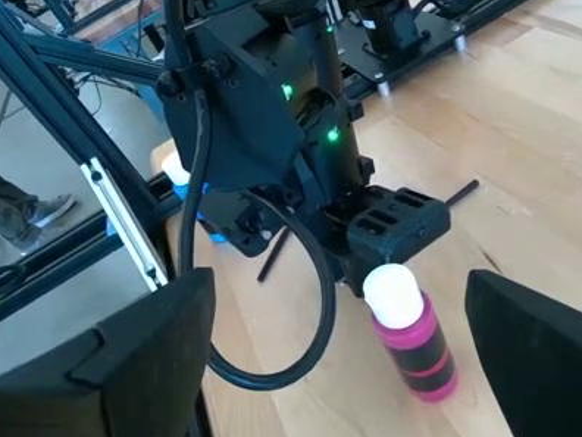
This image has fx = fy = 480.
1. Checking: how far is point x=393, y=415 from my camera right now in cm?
29.6 cm
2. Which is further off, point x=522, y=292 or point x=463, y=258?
point x=463, y=258
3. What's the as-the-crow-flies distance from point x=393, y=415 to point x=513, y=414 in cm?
22.6 cm
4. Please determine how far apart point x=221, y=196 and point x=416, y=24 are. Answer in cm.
40.6 cm
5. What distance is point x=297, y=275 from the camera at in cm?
41.2 cm
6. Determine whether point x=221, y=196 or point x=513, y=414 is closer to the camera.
point x=513, y=414
